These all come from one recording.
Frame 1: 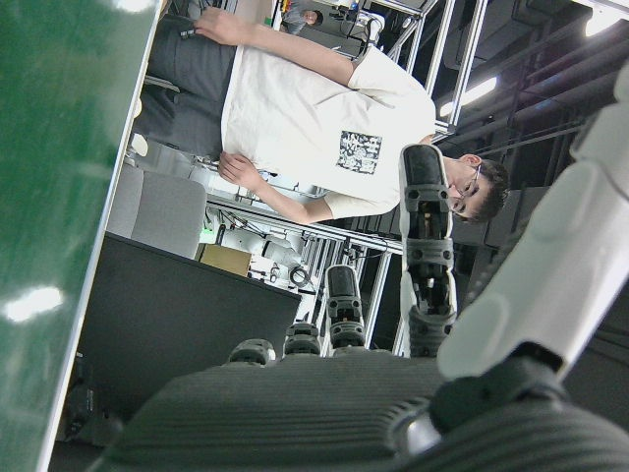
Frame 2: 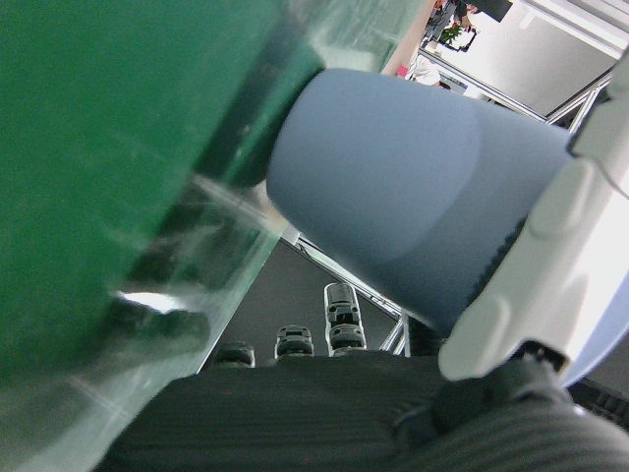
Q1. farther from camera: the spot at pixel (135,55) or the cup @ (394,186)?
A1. The cup @ (394,186)

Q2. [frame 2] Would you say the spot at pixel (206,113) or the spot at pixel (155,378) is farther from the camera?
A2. The spot at pixel (155,378)

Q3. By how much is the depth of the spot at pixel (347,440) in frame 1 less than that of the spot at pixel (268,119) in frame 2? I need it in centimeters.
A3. 5.7 cm

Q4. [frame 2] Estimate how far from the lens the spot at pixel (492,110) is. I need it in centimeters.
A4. 12.5 cm

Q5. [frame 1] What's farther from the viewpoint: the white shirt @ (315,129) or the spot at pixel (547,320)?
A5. The white shirt @ (315,129)

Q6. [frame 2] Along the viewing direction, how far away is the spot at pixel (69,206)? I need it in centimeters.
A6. 6.7 cm

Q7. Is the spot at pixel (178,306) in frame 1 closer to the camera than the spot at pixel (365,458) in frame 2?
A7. No

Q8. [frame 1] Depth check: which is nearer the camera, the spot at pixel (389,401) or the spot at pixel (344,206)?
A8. The spot at pixel (389,401)

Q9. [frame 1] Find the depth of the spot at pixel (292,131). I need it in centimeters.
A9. 128.8 cm

